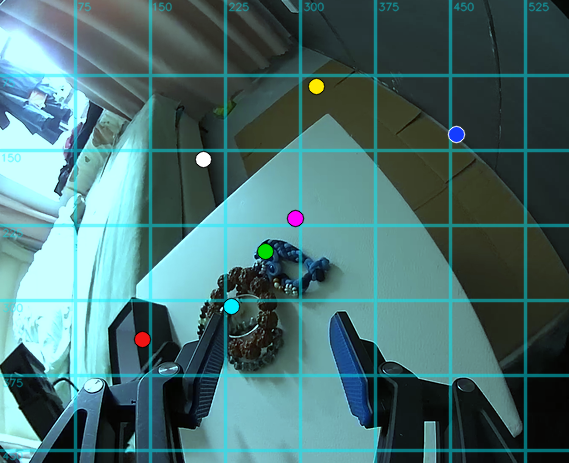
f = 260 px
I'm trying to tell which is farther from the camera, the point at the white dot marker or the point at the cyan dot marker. point at the white dot marker
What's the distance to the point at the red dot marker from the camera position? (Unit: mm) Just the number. 275
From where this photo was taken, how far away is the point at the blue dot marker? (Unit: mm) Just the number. 617
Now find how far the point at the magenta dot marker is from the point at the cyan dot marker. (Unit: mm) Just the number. 110
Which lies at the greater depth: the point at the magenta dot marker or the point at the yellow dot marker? point at the yellow dot marker
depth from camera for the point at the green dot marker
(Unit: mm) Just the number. 253
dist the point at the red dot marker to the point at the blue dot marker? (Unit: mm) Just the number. 879
